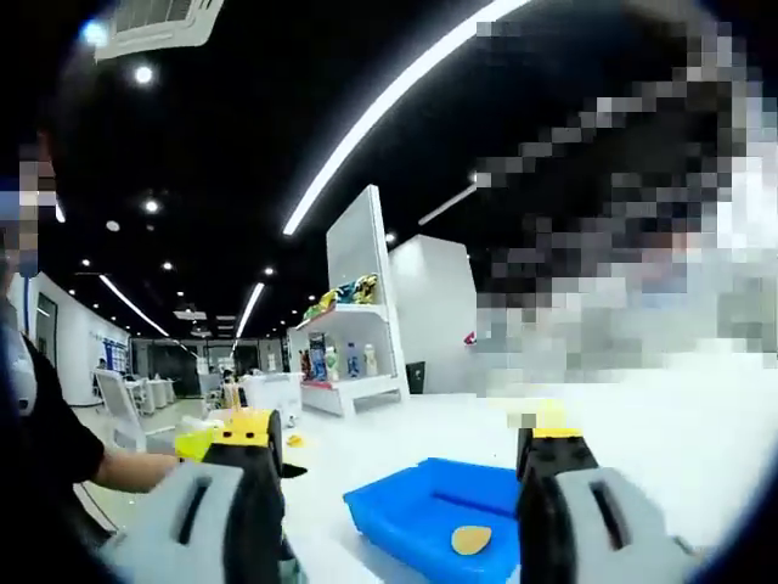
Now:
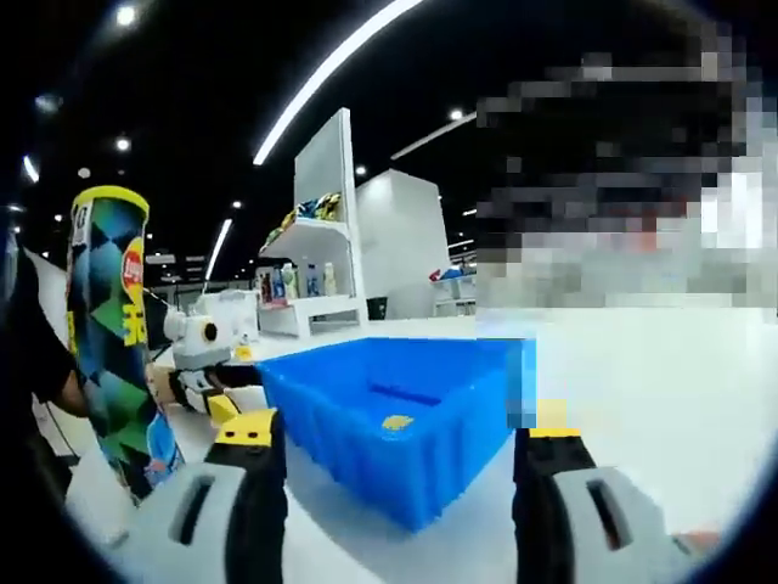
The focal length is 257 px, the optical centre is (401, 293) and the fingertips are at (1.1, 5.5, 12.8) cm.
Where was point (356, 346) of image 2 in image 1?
[419, 469]
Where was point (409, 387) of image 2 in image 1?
[471, 497]
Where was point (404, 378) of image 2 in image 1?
[466, 490]
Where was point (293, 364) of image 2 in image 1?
[370, 497]
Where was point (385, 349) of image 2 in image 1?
[446, 469]
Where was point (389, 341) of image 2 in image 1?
[449, 463]
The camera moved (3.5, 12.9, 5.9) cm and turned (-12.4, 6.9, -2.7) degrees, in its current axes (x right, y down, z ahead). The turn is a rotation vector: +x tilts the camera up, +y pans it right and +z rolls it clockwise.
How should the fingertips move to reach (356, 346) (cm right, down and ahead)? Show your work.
In image 1: (419, 469)
Lens distortion: too large to triangulate
Depth by eye ≈ 33.4 cm
Right of the camera ≈ -6.0 cm
Down from the camera ≈ 7.0 cm
From the fingertips = (right, down, depth) - fingertips = (-6.0, 7.0, 33.4) - (1.1, 5.5, 12.8) = (-7.1, 1.5, 20.6) cm
If I closed now, would that point be between the fingertips? no
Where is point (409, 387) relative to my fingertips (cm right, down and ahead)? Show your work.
In image 1: (471, 497)
Lens distortion: too large to triangulate
Depth by eye ≈ 29.6 cm
Right of the camera ≈ 0.9 cm
Down from the camera ≈ 11.4 cm
From the fingertips = (right, down, depth) - fingertips = (0.9, 11.4, 29.6) - (1.1, 5.5, 12.8) = (-0.2, 5.9, 16.8) cm
If I closed now, would that point be between the fingertips? no
